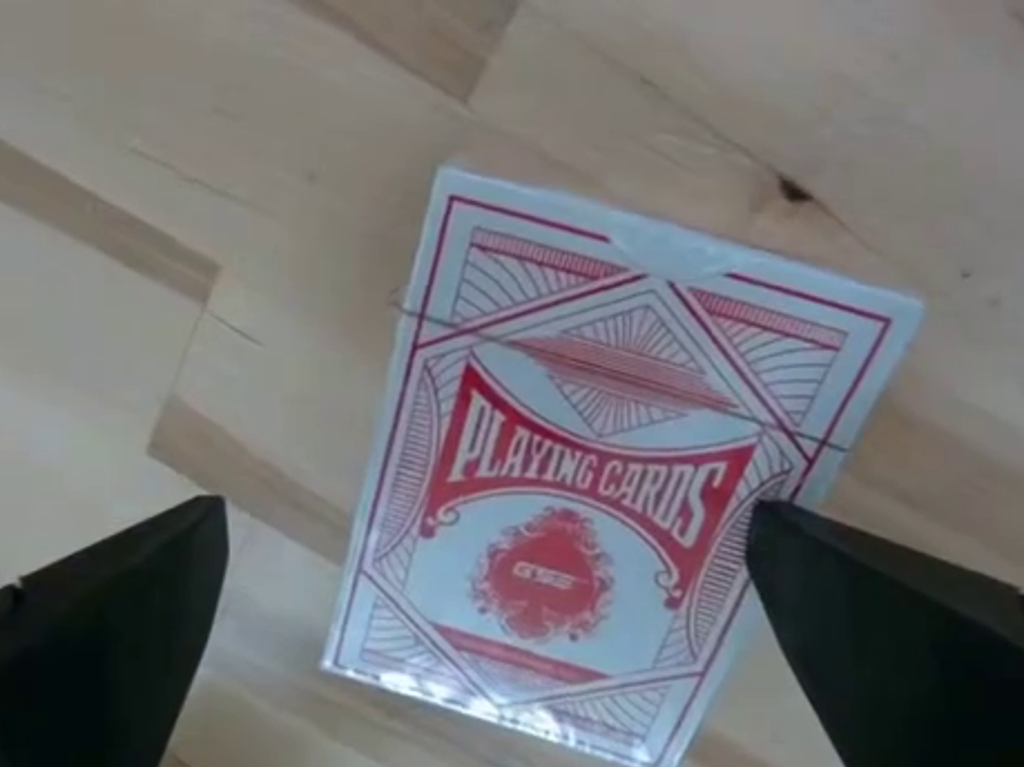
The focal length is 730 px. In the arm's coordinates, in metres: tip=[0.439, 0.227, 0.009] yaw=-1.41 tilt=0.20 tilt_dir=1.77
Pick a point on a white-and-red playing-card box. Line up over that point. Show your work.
White-and-red playing-card box: pixel (590, 473)
Where the gripper would land: (498, 512)
Gap right in the image ~ 0.013 m
Gap up in the image ~ 0.008 m
Image right, in the arm's axes = (cos(yaw), sin(yaw)) = (cos(-1.41), sin(-1.41)) = (0.160, -0.987)
Image up, in the arm's axes = (-sin(yaw), cos(yaw)) = (0.987, 0.160)
Move = gap right * image right + gap up * image up = 0.013 * (0.160, -0.987) + 0.008 * (0.987, 0.160) = (0.010, -0.012) m
New position = tip + move = (0.439, 0.227) + (0.010, -0.012) = (0.449, 0.215) m
Length of the move = sqrt(0.010**2 + (-0.012)**2) = 0.016 m
Lined up before moving (within 0.02 m)? 0.016 < 0.02, so yes
